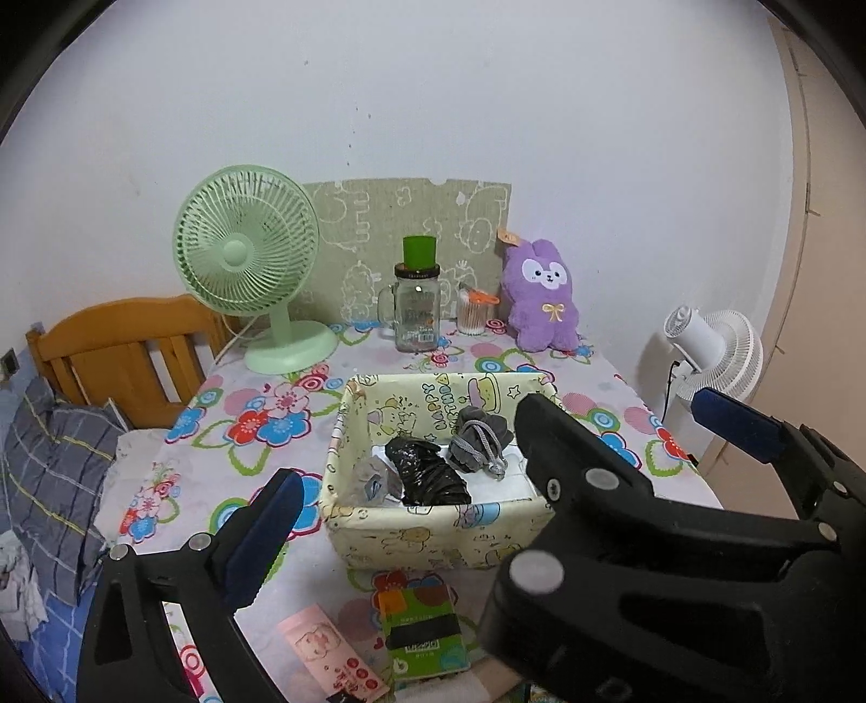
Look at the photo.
Rebuilding this photo as paper cutout layers, should the cotton-swab jar be placed behind the grey drawstring pouch? Yes.
In a nearest-first ordering of the green cup and the grey drawstring pouch by distance from the camera, would placing the grey drawstring pouch first be wrong or correct? Correct.
In a y-up frame laid over the photo, is the y component of the offset vector from the grey drawstring pouch toward the purple plush bunny positive or negative? Positive.
If someone said the purple plush bunny is to the right of the green desk fan in this photo, would they be wrong? No.
Leave the leftmost of the two items and take the other. Which one gets taken, the grey drawstring pouch or the green desk fan? The grey drawstring pouch.
